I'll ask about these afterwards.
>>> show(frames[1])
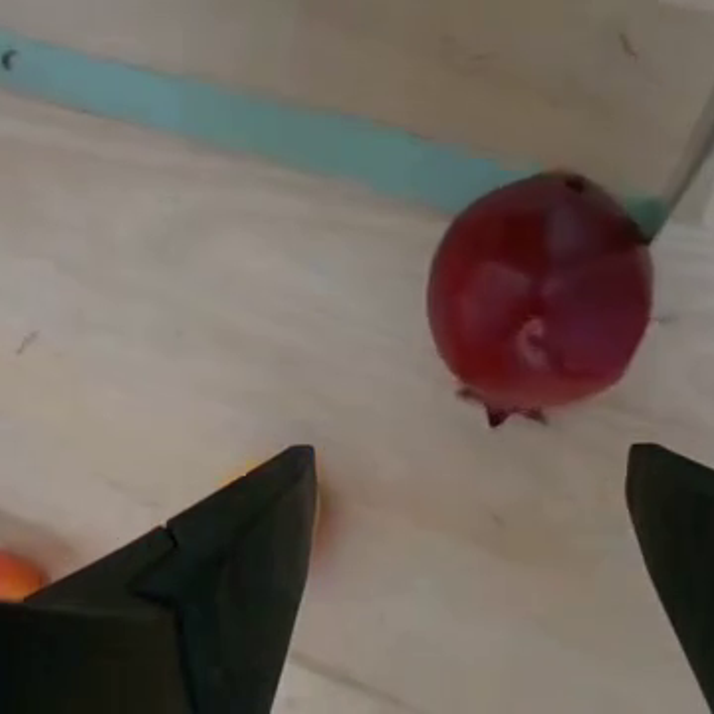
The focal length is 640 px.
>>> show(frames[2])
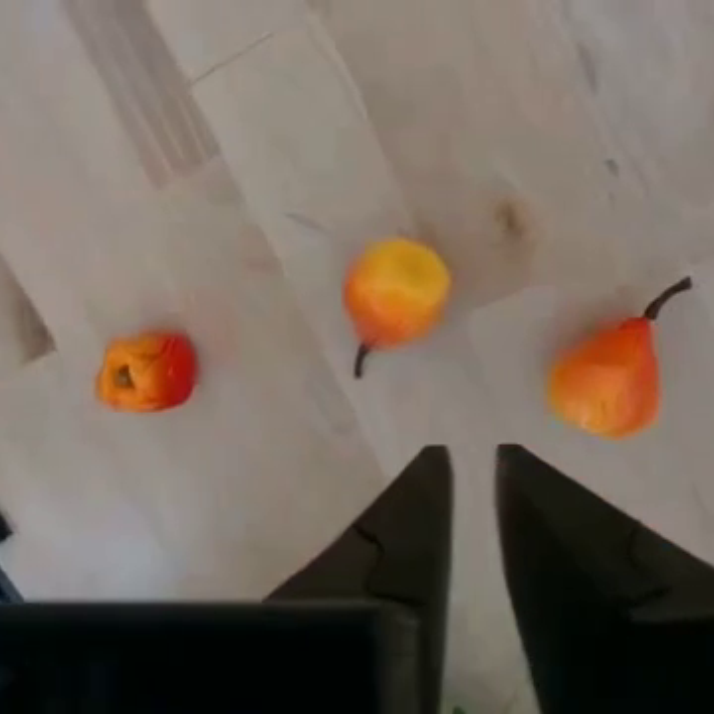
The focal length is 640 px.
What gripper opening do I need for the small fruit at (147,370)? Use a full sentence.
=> The small fruit at (147,370) is approximately 3.0 cm in width.
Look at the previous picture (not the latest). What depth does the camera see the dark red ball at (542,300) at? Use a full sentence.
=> Along the camera's viewing axis, the dark red ball at (542,300) is 11.8 cm out.
